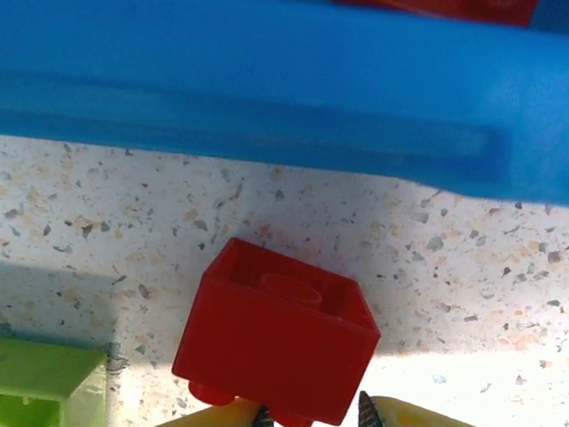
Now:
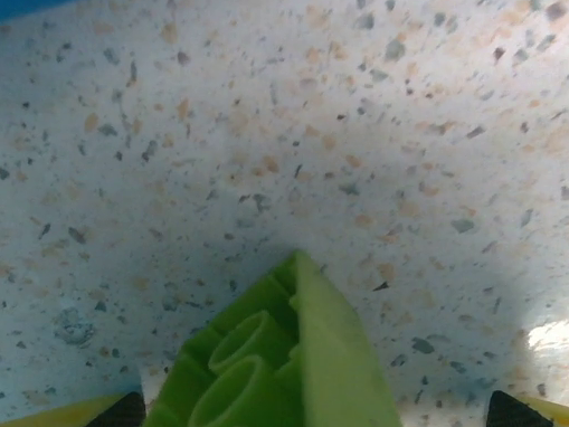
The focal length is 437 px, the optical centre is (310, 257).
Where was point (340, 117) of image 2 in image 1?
[378, 275]
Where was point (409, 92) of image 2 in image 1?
[434, 275]
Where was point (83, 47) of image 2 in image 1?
[206, 161]
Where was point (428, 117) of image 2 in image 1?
[441, 297]
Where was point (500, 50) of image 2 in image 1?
[507, 269]
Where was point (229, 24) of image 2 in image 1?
[323, 184]
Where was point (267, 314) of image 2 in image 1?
moved
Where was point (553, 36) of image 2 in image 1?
[546, 272]
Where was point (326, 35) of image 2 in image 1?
[390, 216]
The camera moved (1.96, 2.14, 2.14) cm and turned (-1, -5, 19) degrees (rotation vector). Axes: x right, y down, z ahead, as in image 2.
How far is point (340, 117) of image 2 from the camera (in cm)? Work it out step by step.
In image 1: (378, 275)
Lens distortion: small
Without the rotation = (378, 275) rotated by (1, 5, -19) degrees = (418, 238)
Disparity in y = 238 - 117 = 121 px
Pixels from centre = 238 - 257 = -19 px
Depth = (focal length × move down - pixels from centre × move ahead) / disparity = (437 × 2.14 - (-19) × 2.14) / 121 = (935.18 - (-40.66)) / 121 = 975.84 / 121 = 8.1 cm
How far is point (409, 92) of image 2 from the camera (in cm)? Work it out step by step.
In image 1: (434, 275)
Lens distortion: small
Without the rotation = (434, 275) rotated by (1, 5, -19) degrees = (474, 219)
Disparity in y = 219 - 92 = 127 px
Pixels from centre = 219 - 257 = -38 px
Depth = (focal length × move down - pixels from centre × move ahead) / disparity = (437 × 2.14 - (-38) × 2.14) / 127 = (935.18 - (-81.32)) / 127 = 1016.5 / 127 = 8.0 cm
